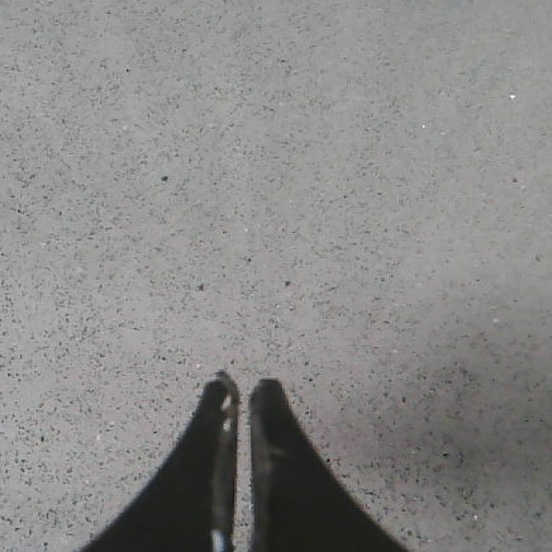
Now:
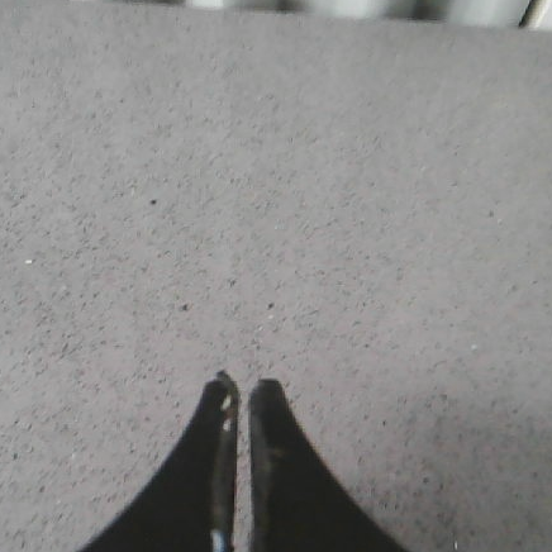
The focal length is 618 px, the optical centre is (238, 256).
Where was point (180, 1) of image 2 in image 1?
out of view
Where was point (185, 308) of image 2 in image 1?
[201, 288]
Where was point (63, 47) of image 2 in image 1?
[66, 13]
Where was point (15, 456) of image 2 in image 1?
[42, 438]
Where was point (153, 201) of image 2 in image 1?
[165, 178]
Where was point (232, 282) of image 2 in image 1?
[248, 260]
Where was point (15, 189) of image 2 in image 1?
[25, 168]
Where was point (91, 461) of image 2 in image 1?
[116, 443]
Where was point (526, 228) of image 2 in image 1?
[550, 194]
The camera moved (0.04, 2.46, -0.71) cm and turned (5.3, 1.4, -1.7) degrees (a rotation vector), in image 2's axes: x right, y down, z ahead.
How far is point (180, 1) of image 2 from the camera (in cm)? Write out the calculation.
Match in image 1: out of view, so can't triangulate
Estimated depth ≈ 60.3 cm
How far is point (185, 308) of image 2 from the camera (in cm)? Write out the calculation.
Match in image 1: (201, 288)
Lens distortion: small
With the camera's turn undone = (201, 288) rotated by (-5.3, -1.4, 1.7) degrees = (184, 345)
Shift in y = 345 - 308 = 37 px
Pixels from centre = 345 - 256 = 89 px
Depth = (focal length · move down - pixels from centre · move ahead) / shift = (618 · 2.46 - 89 · (-0.71)) / 37 = (1520.28 - (-63.19)) / 37 = 1583.47 / 37 = 42.8 cm
